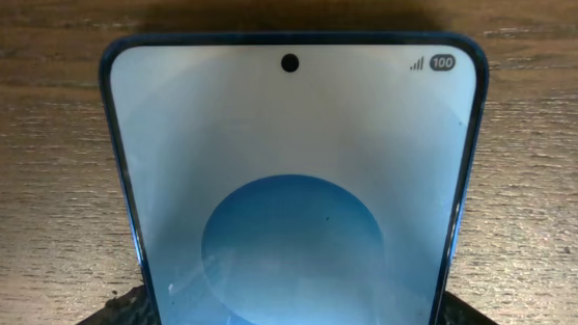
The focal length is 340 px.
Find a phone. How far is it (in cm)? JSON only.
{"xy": [295, 135], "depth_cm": 6.5}
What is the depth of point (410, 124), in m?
0.064
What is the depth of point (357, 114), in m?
0.064
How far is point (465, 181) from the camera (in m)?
0.069
